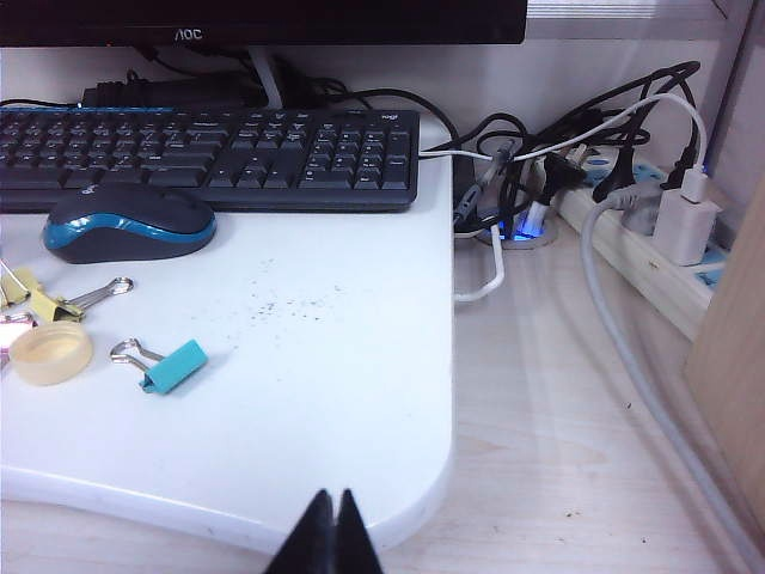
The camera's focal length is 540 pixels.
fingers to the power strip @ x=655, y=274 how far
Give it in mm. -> 338
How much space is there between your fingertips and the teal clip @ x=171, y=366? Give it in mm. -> 163
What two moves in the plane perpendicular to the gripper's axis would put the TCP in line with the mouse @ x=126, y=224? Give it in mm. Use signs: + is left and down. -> [148, 53]
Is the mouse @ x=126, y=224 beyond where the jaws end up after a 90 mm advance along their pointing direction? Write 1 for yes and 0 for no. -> 1
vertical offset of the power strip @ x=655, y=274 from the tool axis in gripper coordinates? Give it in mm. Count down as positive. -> 106
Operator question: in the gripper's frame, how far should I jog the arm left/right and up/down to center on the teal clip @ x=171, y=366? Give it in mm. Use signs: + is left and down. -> [88, 71]
